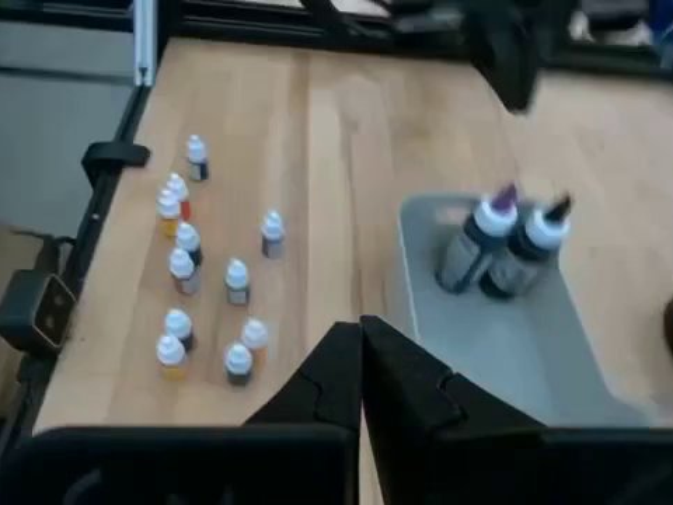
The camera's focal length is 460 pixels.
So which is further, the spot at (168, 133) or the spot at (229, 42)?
the spot at (229, 42)
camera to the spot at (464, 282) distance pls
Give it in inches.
15.1 in
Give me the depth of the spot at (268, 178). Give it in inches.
18.1 in
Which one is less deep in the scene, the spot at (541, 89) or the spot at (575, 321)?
the spot at (575, 321)
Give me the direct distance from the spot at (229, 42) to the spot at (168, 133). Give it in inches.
7.6 in
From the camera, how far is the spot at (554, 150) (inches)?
21.7 in
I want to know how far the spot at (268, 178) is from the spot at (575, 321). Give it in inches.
11.8 in
